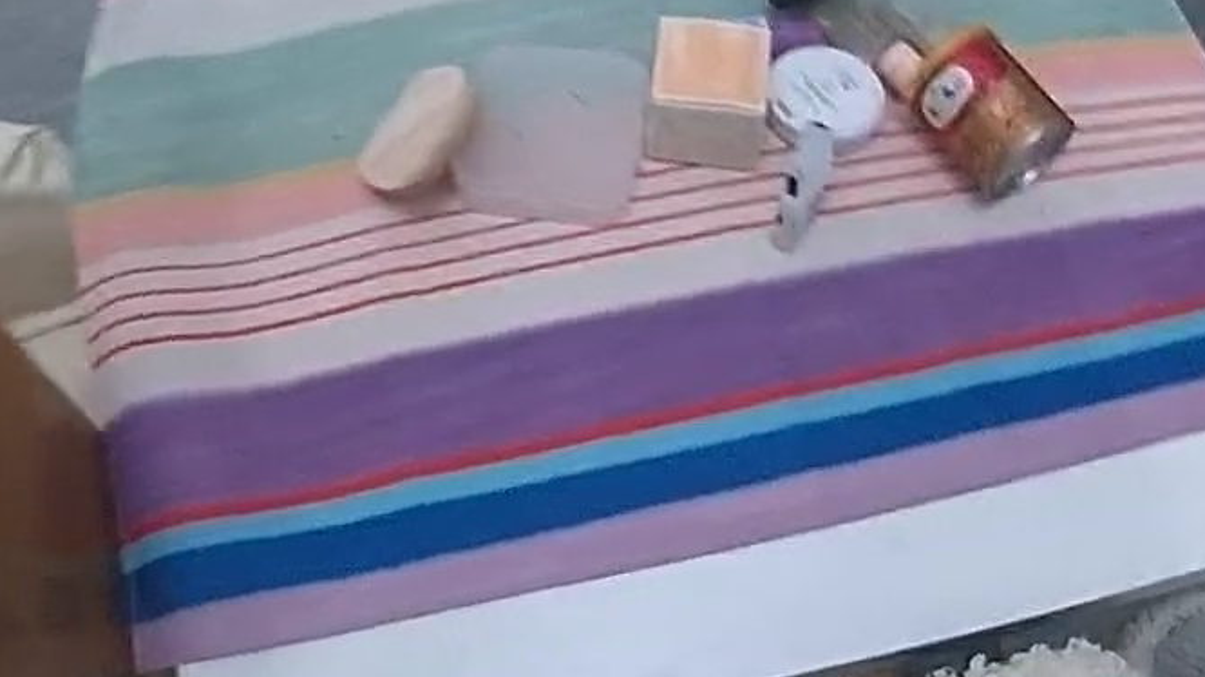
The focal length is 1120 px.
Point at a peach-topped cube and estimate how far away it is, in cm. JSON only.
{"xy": [710, 89], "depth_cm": 46.8}
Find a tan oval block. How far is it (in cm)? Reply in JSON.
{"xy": [420, 134], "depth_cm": 46.6}
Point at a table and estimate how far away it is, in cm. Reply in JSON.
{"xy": [818, 592], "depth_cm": 43.8}
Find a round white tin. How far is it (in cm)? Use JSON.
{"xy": [827, 98], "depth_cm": 50.3}
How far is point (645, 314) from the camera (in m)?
0.480
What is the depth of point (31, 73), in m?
1.103
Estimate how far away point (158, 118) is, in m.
0.503
